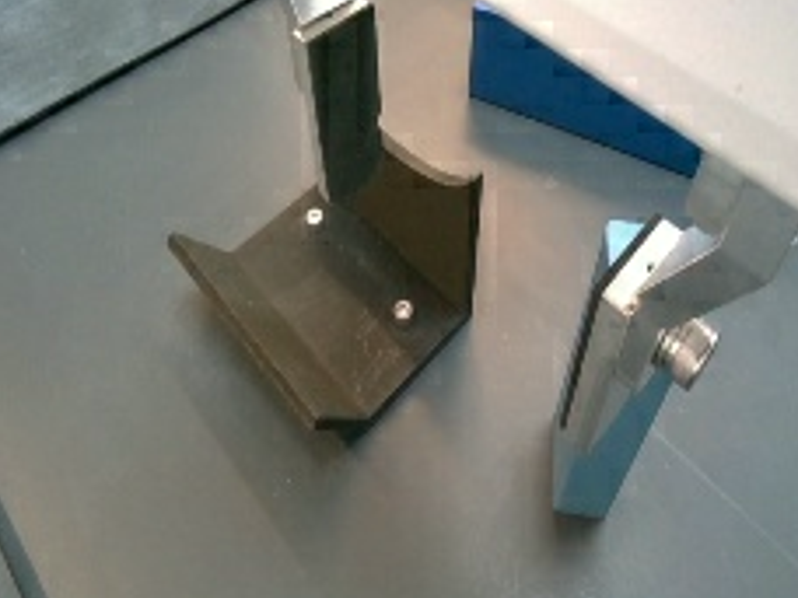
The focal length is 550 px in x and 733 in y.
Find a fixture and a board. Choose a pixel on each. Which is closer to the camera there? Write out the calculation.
Fixture: pixel (337, 288), depth ≈ 30.3 cm
Board: pixel (572, 85), depth ≈ 35.4 cm
Compare the depths: 30.3 < 35.4
Answer: fixture
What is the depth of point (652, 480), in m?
0.261
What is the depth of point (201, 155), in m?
0.361
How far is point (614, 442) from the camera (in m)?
0.210
